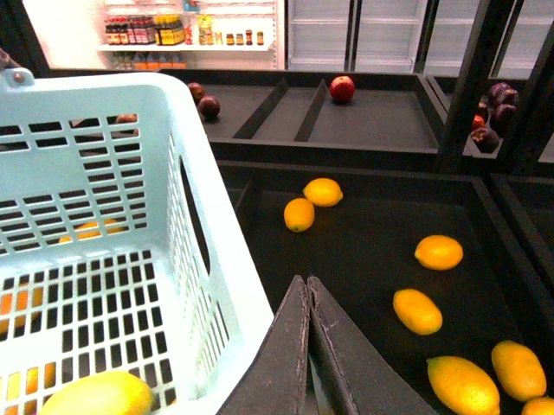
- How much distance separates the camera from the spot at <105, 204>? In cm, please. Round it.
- roughly 35 cm
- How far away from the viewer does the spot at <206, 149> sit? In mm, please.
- roughly 242 mm
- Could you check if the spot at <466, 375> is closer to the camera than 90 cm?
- yes
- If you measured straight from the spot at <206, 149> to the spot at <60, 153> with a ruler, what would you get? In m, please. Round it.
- roughly 0.15 m
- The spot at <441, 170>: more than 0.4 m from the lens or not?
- yes
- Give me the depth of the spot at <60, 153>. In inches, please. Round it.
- roughly 12 in
